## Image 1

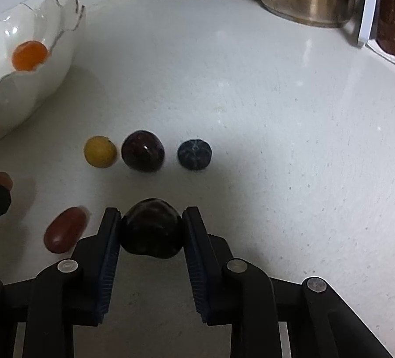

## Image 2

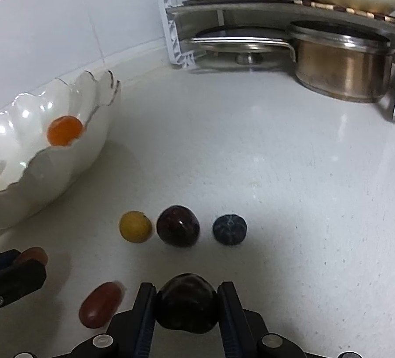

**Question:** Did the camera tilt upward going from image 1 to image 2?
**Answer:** Yes

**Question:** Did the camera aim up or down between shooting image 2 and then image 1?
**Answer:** Down

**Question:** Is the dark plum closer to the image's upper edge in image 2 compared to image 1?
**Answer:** No

